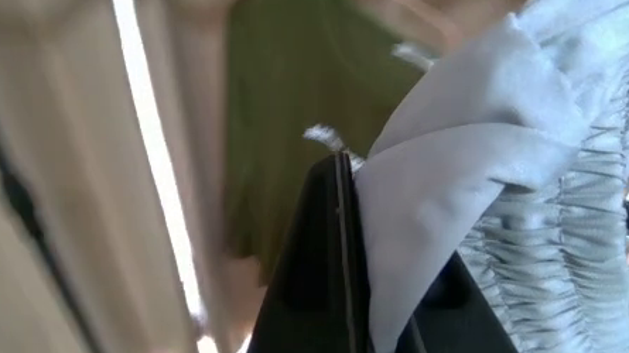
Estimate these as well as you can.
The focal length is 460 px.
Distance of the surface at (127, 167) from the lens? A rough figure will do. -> 78 centimeters
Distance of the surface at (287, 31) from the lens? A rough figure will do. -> 59 centimeters
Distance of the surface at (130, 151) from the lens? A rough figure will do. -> 75 centimeters
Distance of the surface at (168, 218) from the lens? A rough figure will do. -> 85 centimeters
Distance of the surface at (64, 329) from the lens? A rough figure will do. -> 100 centimeters
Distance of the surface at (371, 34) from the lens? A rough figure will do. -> 54 centimeters
